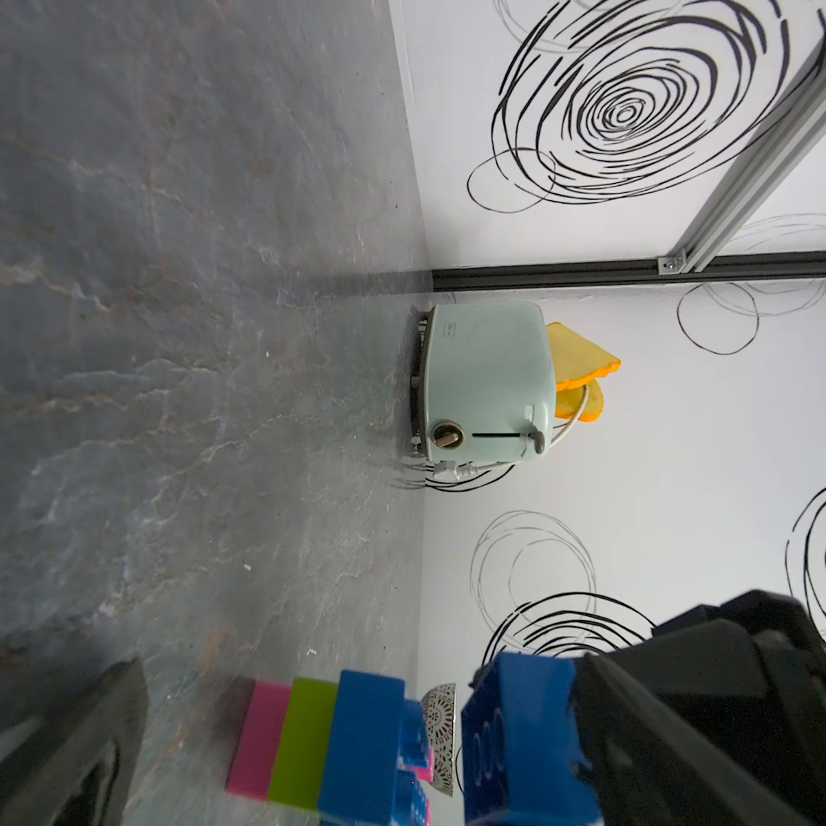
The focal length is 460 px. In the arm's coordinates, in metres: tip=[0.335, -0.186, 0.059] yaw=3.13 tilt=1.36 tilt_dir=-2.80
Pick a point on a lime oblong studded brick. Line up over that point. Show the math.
Lime oblong studded brick: pixel (308, 721)
Spot straight below the gripper: (134, 644)
Error right in the image ≈ 0.041 m
Error up in the image ≈ -0.046 m
Image right, in the arm's axes = (cos(yaw), sin(yaw)) = (cos(3.13), sin(3.13)) = (-1.000, 0.012)
Image up, in the arm's axes = (-sin(yaw), cos(yaw)) = (-0.012, -1.000)
Move = error right × image right + error up × image up = 0.041 × (-1.000, 0.012) + (-0.046) × (-0.012, -1.000) = (-0.040, 0.046) m
New position = tip + move = (0.335, -0.186) + (-0.040, 0.046) = (0.295, -0.140) m
Distance to move = √((-0.040)² + 0.046²) = 0.061 m
Lined up to begin with (within 0.02 m)? 0.061 ≥ 0.02, so no
